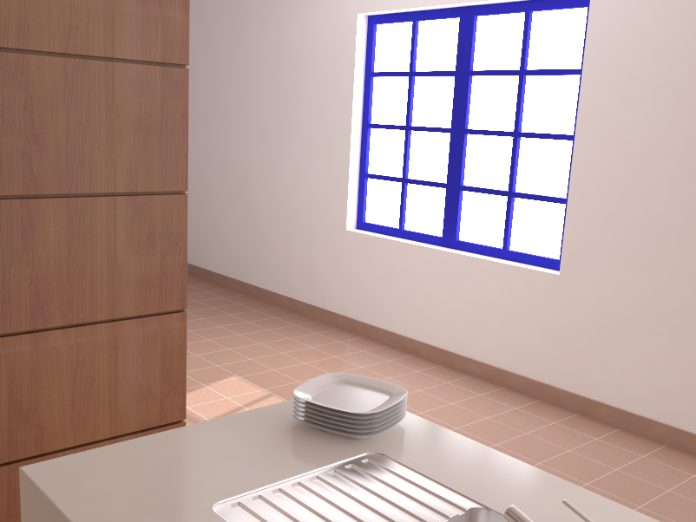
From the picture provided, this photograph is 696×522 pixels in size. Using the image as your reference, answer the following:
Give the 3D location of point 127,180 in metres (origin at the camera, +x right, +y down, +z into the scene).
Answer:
(-0.69, -0.25, 2.39)

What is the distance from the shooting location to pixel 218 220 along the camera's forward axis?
6.59m

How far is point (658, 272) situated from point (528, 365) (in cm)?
93

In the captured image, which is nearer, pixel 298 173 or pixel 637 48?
pixel 637 48

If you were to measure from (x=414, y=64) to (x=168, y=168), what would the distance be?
9.17ft

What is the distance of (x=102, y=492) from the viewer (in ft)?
4.38

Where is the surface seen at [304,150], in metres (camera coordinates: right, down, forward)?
(-0.32, -0.81, 5.64)

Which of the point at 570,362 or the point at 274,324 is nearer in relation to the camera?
the point at 570,362

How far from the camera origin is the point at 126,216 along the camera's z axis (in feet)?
7.88

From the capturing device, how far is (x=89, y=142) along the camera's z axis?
7.50ft

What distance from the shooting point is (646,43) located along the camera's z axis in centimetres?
366

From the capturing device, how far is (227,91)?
20.7 feet

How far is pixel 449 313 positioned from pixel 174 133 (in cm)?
263

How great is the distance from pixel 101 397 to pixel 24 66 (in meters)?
1.03

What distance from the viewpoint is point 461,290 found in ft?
15.2

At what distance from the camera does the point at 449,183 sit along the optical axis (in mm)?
4752

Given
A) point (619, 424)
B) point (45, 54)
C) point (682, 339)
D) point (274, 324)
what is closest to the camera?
point (45, 54)

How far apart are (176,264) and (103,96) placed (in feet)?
1.92

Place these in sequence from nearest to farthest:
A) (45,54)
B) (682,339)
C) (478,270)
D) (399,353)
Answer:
(45,54), (682,339), (478,270), (399,353)

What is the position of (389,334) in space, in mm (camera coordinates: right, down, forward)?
(273, 488, 5102)

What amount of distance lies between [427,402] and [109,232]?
225cm

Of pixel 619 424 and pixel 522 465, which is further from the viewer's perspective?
pixel 619 424

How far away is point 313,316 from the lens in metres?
5.69
